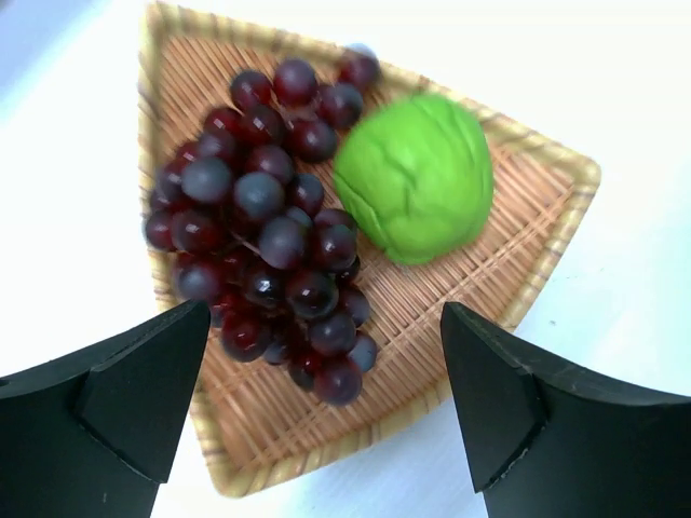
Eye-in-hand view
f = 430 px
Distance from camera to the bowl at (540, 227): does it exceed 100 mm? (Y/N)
Y
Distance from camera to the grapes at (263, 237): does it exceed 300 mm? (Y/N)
N
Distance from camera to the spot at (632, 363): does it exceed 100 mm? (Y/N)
Y
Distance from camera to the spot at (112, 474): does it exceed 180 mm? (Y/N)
N
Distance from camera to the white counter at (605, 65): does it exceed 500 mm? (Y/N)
N
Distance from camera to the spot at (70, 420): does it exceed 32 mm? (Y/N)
Y
